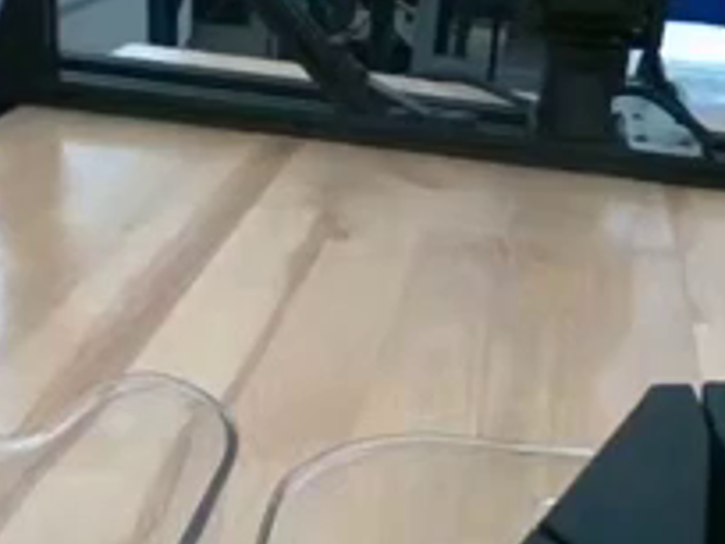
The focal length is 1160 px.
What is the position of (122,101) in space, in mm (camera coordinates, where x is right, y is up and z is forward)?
(-150, 111, 784)

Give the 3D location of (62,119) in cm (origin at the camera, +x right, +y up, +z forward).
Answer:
(-18.3, 9.7, 76.9)

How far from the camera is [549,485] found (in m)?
0.414

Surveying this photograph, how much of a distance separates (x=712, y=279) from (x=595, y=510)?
54.4 cm

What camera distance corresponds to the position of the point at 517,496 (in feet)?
1.342

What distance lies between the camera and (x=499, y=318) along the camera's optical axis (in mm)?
537

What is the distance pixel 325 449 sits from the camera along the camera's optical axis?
0.432 meters

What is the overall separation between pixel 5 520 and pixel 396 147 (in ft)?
1.377

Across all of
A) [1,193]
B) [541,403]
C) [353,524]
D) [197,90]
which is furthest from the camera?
[197,90]

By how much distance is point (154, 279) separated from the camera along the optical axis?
0.559 meters

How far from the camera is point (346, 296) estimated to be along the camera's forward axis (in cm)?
54.9

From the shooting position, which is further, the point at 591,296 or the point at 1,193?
the point at 1,193

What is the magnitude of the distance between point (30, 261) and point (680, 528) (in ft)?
1.722

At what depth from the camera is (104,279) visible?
55.7cm

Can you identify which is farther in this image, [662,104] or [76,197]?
[662,104]

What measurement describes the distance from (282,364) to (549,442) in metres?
0.117

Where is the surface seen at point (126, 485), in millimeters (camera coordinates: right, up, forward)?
(-76, -71, 408)

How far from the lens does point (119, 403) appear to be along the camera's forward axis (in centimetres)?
45.6

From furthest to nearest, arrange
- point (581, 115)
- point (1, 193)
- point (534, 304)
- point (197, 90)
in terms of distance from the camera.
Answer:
point (197, 90) → point (581, 115) → point (1, 193) → point (534, 304)

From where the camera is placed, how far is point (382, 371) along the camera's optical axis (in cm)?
48.7

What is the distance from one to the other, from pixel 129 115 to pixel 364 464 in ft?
1.378

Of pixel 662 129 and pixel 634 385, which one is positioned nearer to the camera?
pixel 634 385

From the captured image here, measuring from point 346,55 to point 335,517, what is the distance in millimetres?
424
